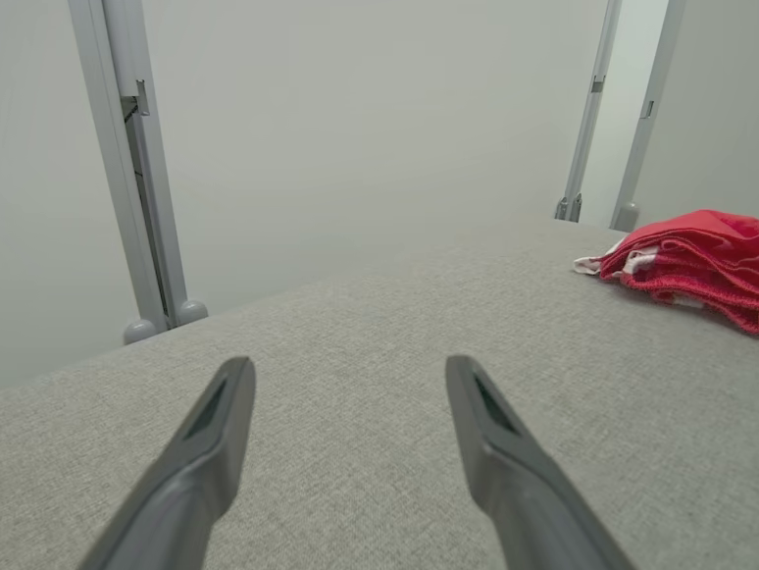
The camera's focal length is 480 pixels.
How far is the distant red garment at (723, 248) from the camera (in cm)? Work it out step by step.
True size ≈ 6.5 cm
Endpoints: (703, 307), (735, 215)
Size in the image = sqrt((735 - 703)^2 + (307 - 215)^2) = 97 px
Distance = focal length * true size / size in the image = 480 * 6.5 / 97 = 32.2 cm
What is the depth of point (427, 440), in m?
0.213
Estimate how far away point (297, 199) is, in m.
0.688
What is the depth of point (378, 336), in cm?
29.7
